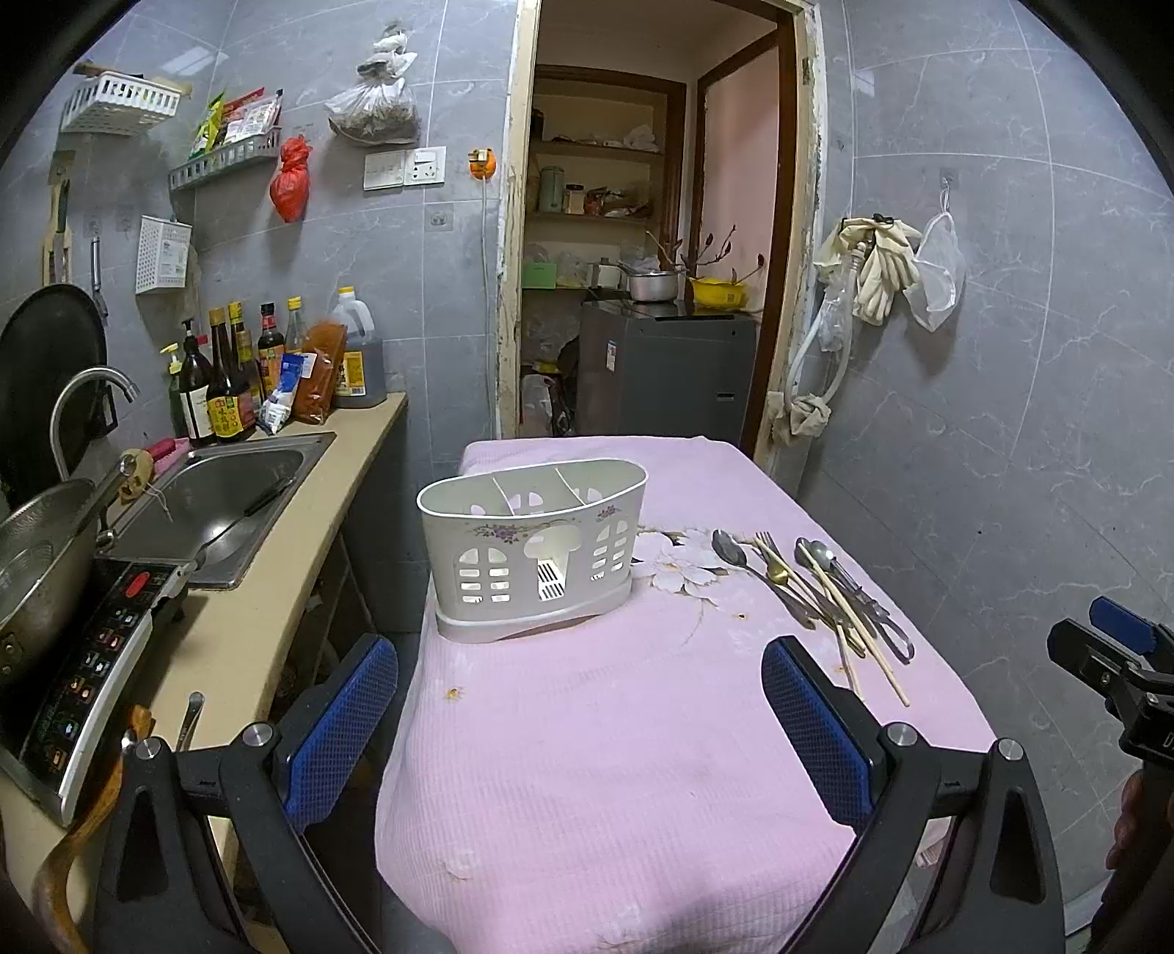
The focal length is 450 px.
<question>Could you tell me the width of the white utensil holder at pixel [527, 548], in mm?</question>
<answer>about 174 mm</answer>
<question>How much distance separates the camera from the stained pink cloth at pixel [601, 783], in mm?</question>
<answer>about 263 mm</answer>
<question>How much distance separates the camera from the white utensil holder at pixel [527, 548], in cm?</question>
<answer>about 33.4 cm</answer>
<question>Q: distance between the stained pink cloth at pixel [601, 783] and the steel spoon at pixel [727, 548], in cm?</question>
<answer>about 30.9 cm</answer>
